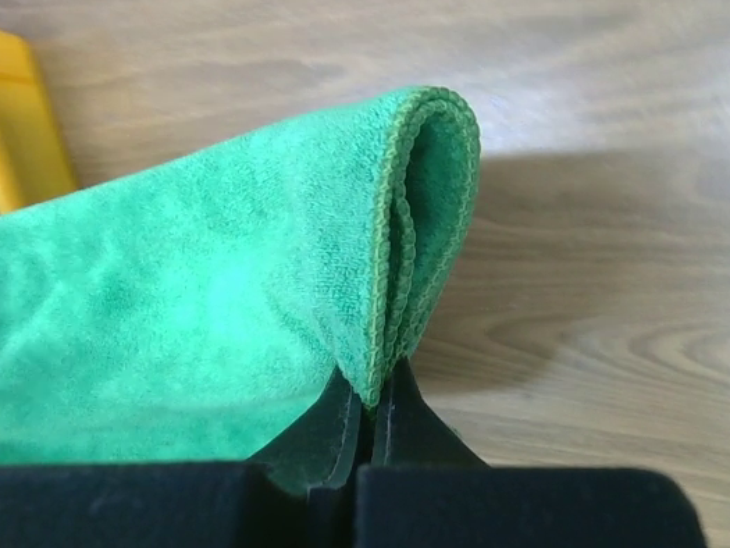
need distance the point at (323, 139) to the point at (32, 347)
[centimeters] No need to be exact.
about 16 cm

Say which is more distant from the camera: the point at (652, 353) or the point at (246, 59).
the point at (246, 59)

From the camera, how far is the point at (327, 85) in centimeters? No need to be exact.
about 28 cm

